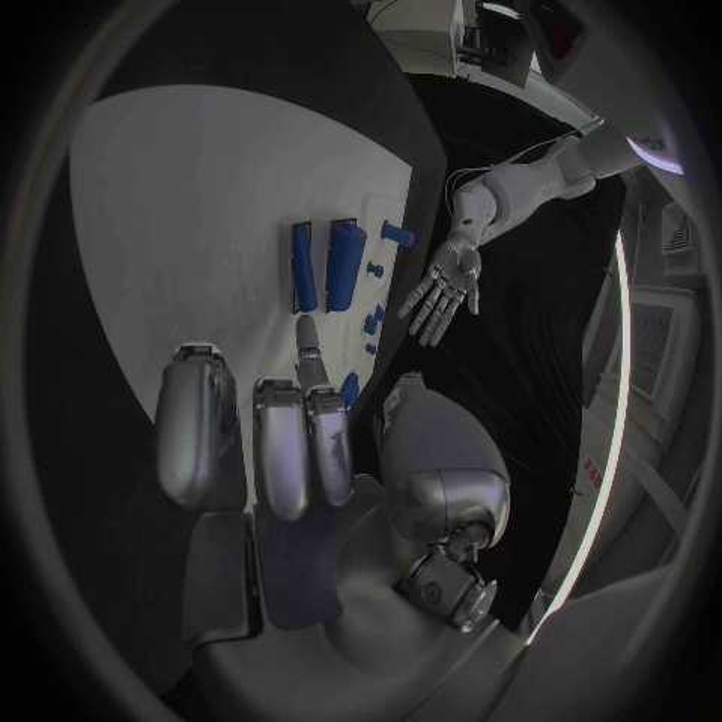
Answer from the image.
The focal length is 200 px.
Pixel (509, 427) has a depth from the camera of seventy-nine centimetres.
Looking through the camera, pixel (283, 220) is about thirteen centimetres away.
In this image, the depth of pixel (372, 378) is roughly fifty-five centimetres.
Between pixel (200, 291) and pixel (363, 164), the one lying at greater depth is pixel (363, 164).
